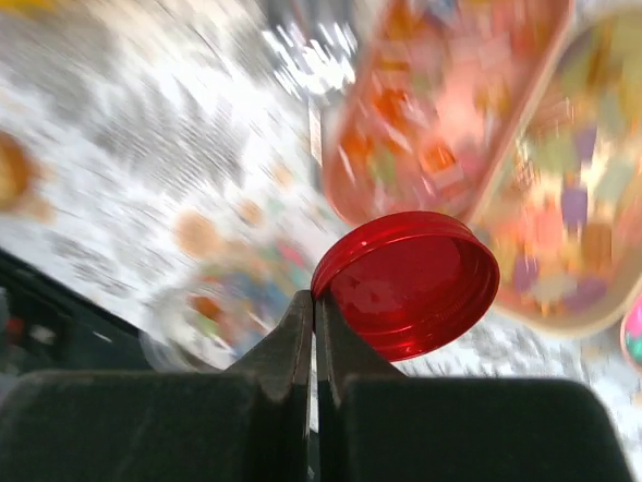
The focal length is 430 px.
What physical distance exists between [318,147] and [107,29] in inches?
8.38

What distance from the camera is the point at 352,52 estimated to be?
31.0 centimetres

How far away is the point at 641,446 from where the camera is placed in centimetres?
30.3

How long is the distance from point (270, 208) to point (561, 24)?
0.749ft

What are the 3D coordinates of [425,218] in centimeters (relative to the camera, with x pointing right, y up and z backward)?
(3.3, 0.7, -13.4)

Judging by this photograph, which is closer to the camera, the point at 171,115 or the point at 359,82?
the point at 359,82

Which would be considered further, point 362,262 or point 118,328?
point 118,328

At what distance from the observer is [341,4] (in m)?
0.31

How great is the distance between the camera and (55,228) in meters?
0.42

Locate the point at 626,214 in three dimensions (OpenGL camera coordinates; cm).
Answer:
(19.3, 1.7, -26.9)

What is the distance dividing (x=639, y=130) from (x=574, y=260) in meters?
0.09

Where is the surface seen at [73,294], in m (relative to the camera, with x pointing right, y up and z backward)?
(-0.249, -0.054, -0.427)

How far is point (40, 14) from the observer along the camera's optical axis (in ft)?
1.24

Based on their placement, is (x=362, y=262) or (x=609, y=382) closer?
(x=362, y=262)

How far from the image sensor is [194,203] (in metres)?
0.37

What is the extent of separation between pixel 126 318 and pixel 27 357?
14.7 cm

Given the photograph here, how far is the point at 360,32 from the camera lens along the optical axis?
30.6 centimetres

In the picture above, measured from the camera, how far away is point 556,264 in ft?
0.93

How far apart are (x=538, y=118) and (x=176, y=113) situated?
0.905 feet

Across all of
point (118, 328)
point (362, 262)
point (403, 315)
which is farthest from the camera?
point (118, 328)

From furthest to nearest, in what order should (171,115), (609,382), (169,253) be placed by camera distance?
(169,253) → (171,115) → (609,382)

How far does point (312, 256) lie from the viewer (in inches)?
13.67

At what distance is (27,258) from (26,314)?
0.197 ft
